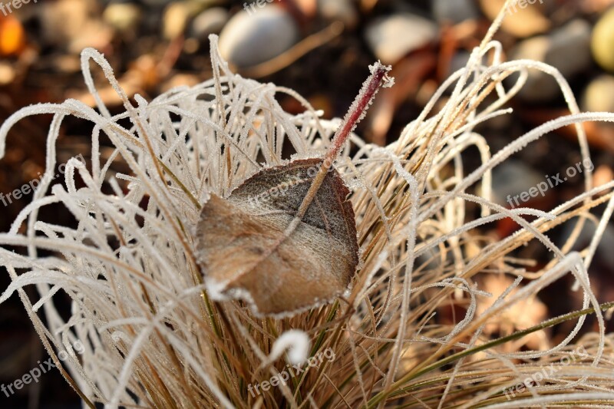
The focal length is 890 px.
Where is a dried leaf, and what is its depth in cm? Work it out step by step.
Pixel: (286, 229)
Edge pixels: (236, 298), (392, 81)
Size in pixels = sqrt((392 - 236)**2 + (298 - 81)**2) = 267 px
Physical size ~ 6.2 cm
Distance = focal length * physical size / size in pixels = 890 * 6.2 / 267 = 20.7 cm
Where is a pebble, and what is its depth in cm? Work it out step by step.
Pixel: (556, 58)
Edge pixels: (520, 96), (588, 23)
Size in pixels = sqrt((588 - 520)**2 + (96 - 23)**2) = 100 px
Physical size ~ 5.1 cm
Distance = focal length * physical size / size in pixels = 890 * 5.1 / 100 = 45.4 cm
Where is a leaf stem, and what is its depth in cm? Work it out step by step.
Pixel: (345, 132)
Edge pixels: (285, 235), (384, 66)
Size in pixels = sqrt((384 - 285)**2 + (235 - 66)**2) = 196 px
Physical size ~ 4.8 cm
Distance = focal length * physical size / size in pixels = 890 * 4.8 / 196 = 21.8 cm
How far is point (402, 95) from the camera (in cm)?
43.6
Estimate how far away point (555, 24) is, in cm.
47.3
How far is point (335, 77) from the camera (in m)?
0.448
